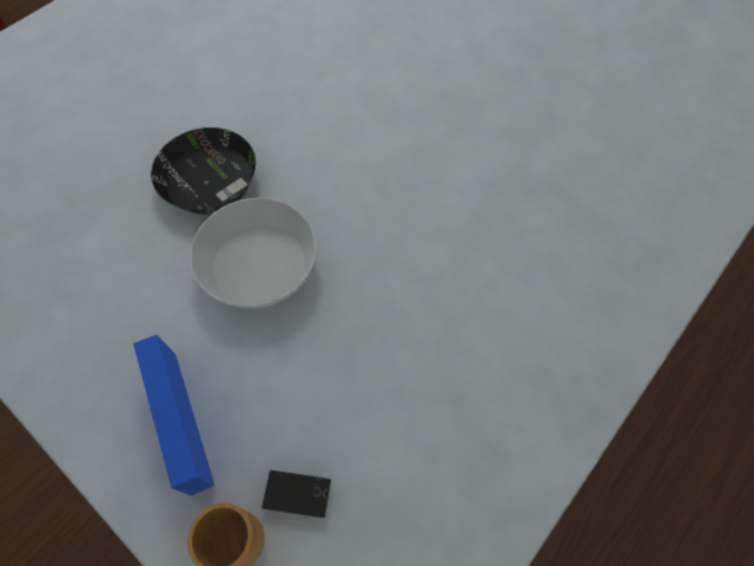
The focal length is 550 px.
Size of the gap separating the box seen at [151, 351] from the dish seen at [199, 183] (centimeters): 15 cm
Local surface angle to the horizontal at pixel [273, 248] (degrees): 0°
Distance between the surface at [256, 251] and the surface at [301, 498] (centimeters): 25 cm
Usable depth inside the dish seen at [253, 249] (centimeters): 3 cm
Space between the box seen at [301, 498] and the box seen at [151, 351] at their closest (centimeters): 5 cm
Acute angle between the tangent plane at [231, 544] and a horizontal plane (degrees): 0°
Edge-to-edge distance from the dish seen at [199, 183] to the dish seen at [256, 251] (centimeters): 1 cm
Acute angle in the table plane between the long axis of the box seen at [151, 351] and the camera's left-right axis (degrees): 66°
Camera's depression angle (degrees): 63°
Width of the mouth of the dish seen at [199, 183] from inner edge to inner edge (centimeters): 11 cm
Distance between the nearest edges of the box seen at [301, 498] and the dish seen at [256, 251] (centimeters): 15 cm
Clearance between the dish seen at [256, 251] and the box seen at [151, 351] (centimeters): 6 cm
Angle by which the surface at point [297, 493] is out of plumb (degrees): 90°
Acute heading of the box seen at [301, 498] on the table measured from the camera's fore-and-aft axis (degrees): 82°
